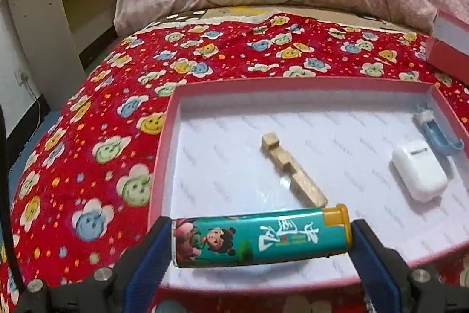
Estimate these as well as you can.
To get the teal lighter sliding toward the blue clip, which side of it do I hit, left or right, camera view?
left

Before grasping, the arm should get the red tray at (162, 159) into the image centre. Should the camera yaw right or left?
left

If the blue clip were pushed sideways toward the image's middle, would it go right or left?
left

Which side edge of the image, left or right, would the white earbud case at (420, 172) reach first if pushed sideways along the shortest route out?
right

